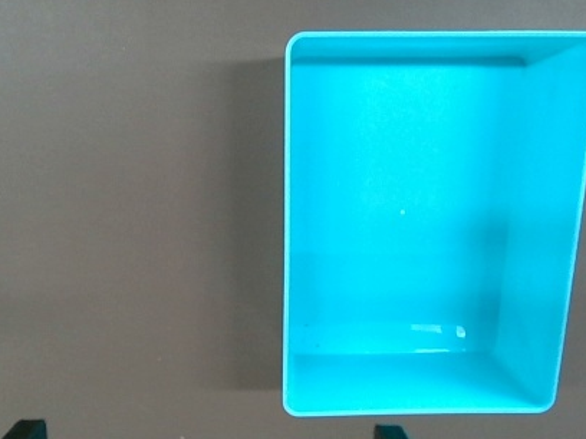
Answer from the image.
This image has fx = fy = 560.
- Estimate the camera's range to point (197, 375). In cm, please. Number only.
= 57.8
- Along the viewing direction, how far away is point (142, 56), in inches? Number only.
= 20.1
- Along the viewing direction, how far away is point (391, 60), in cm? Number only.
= 53.1
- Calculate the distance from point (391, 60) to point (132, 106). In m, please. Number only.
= 0.247
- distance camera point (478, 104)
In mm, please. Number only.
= 546
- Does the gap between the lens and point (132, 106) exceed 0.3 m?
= Yes.
